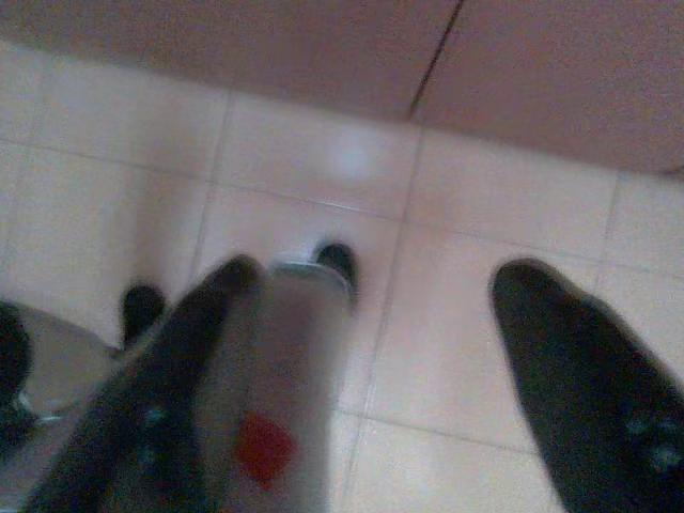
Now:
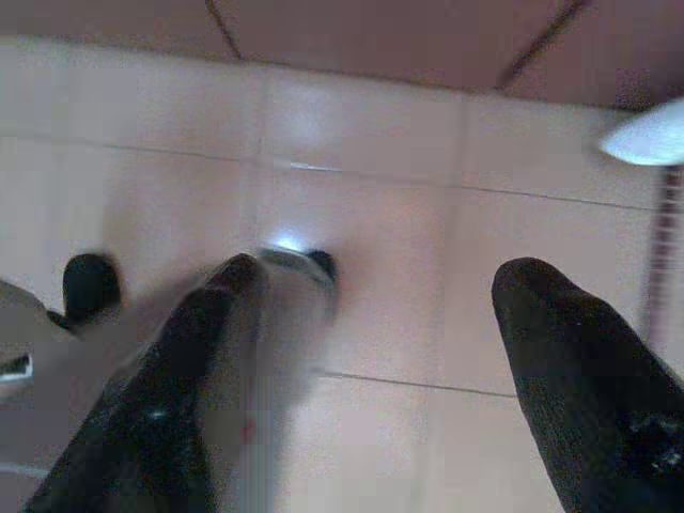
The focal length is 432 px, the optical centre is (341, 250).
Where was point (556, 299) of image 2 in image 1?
on the gripper
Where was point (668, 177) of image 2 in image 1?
out of view
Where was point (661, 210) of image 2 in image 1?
out of view
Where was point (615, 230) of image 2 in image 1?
out of view
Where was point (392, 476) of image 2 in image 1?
out of view
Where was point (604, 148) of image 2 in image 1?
out of view
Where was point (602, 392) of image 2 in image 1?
on the gripper
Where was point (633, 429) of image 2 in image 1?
on the gripper
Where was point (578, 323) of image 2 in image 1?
on the gripper
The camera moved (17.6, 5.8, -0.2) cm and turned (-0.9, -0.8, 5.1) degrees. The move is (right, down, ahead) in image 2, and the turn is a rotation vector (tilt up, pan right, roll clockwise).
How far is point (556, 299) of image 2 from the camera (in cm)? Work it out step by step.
In image 1: it moves with the camera, so can't triangulate
Depth ≈ 7.5 cm
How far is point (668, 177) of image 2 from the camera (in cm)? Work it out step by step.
In image 1: out of view, so can't triangulate
Depth ≈ 60.8 cm
